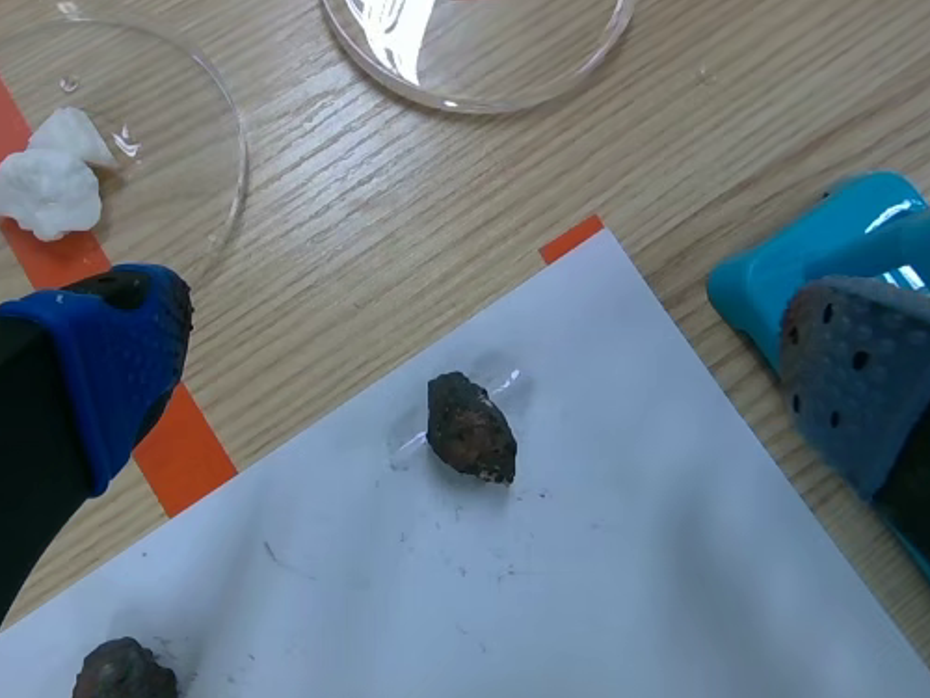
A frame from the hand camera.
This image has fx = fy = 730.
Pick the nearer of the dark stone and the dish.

The dark stone.

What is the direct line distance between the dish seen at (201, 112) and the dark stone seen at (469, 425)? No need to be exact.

11 cm.

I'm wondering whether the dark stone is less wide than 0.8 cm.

No.

